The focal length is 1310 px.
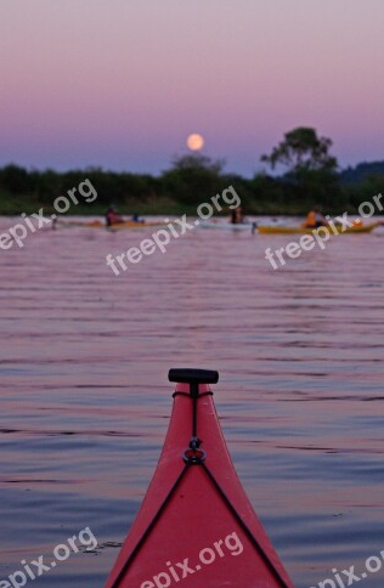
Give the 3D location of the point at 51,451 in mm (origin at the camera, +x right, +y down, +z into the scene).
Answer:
(-1088, 1219, 10173)

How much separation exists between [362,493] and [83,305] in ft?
49.5

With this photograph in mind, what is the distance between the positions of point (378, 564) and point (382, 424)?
4192 millimetres

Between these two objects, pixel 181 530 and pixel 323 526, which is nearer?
pixel 181 530

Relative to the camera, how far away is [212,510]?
5.67m

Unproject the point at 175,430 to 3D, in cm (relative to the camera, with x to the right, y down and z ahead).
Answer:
(-8, 65, 619)

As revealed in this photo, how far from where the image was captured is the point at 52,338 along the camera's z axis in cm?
1801

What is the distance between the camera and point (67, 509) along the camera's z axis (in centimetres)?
837

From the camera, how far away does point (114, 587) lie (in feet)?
17.3

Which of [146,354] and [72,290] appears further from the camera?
[72,290]

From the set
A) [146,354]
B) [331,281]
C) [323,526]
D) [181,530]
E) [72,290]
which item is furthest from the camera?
[331,281]

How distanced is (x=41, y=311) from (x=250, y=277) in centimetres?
1199

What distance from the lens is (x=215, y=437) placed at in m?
6.11

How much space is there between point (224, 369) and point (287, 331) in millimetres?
4664

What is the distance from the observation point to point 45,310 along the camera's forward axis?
22294 millimetres

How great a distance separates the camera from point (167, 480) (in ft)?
19.2

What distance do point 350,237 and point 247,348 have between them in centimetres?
5204

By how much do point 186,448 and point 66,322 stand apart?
14.4 meters

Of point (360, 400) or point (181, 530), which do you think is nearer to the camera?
point (181, 530)

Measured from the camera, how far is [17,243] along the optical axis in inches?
2165

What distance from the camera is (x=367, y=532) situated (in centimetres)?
792

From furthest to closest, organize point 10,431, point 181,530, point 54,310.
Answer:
1. point 54,310
2. point 10,431
3. point 181,530

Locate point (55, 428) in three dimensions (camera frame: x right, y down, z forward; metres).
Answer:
(-1.16, 1.14, 11.13)
